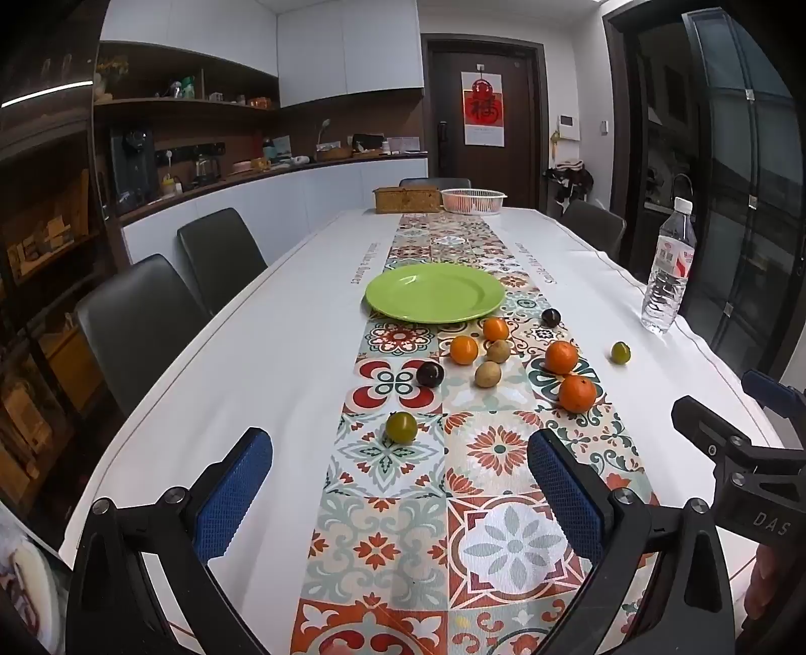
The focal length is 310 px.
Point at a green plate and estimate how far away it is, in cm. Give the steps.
Pixel: (418, 292)
Edge pixels: (365, 293), (504, 293)
Span in the image = 504 - 365 = 139 px
Real span ≈ 21.8 cm
Depth = focal length × real span / span in the image = 310 × 21.8 / 139 = 48.6 cm
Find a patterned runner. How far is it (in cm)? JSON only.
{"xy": [441, 549], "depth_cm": 18.2}
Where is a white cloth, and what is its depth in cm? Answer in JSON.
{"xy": [270, 365], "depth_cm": 37.5}
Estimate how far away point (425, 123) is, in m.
1.90
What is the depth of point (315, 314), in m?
0.48
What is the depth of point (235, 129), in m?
1.58
